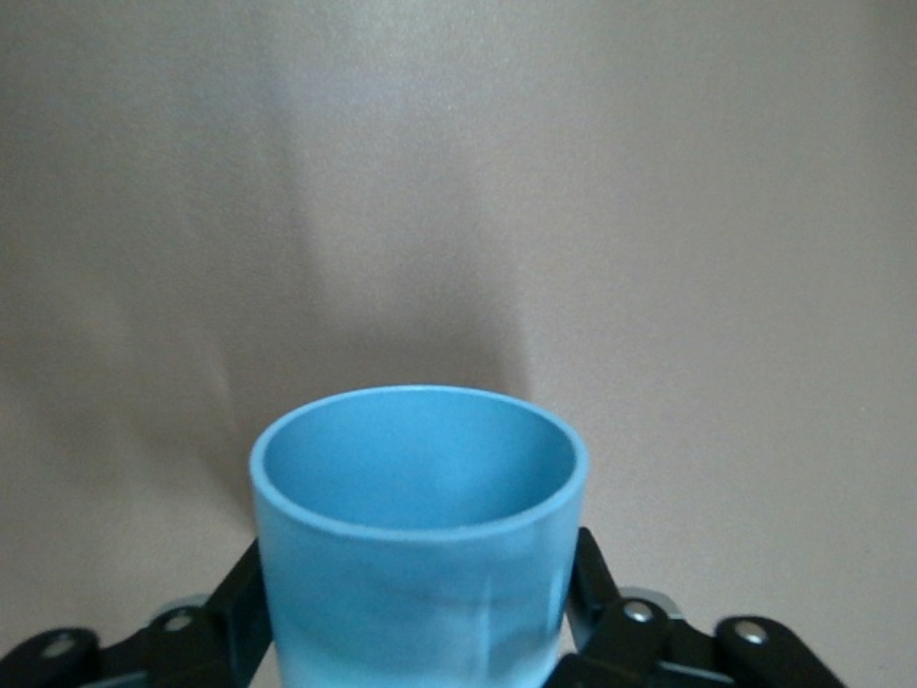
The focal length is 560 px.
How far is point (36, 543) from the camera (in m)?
0.157
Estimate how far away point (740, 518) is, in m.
0.202
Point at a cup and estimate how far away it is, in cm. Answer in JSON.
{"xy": [419, 508], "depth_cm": 16.0}
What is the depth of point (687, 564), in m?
0.202
